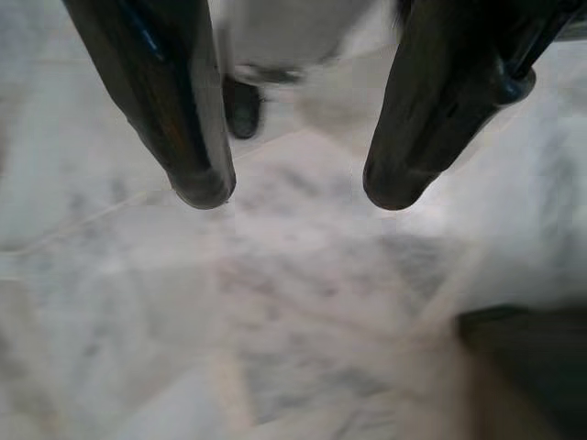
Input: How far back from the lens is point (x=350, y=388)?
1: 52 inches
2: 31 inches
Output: 2
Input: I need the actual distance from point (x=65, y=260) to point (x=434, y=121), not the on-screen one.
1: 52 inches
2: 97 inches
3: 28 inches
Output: 3
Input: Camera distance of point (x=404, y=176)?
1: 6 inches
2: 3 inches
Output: 2
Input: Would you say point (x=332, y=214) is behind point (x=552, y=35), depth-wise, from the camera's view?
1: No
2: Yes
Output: 2
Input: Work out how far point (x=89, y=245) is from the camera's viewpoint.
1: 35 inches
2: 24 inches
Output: 2
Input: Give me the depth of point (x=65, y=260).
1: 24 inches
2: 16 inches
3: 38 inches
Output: 1
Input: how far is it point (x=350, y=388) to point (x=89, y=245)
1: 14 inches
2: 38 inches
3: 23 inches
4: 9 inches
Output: 3
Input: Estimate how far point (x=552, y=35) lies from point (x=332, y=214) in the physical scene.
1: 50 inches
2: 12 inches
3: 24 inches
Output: 3
